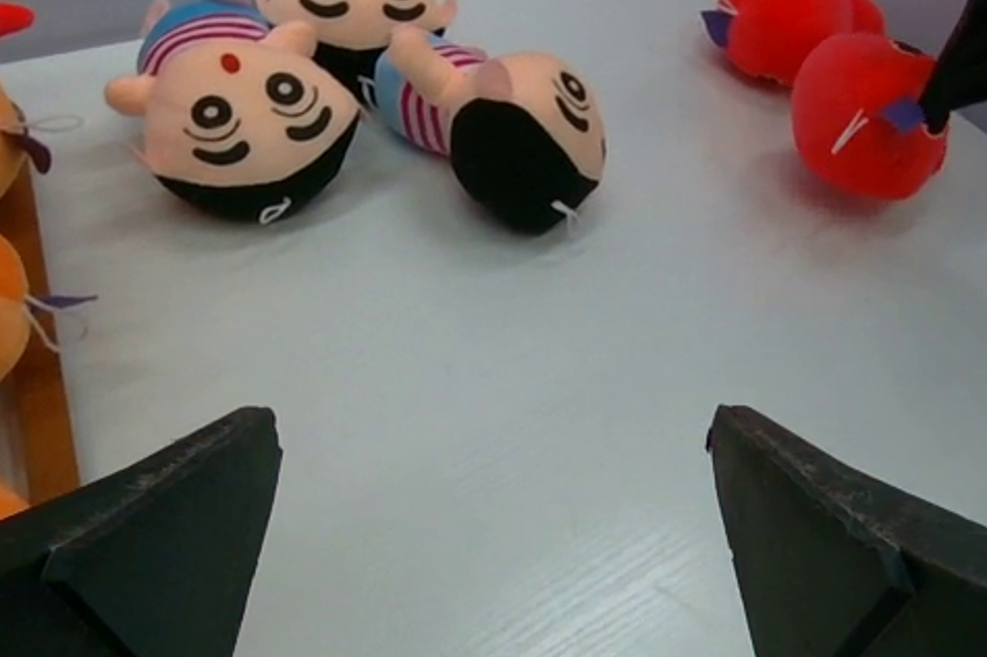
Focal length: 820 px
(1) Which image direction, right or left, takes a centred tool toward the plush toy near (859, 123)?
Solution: right
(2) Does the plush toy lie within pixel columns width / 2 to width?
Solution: yes
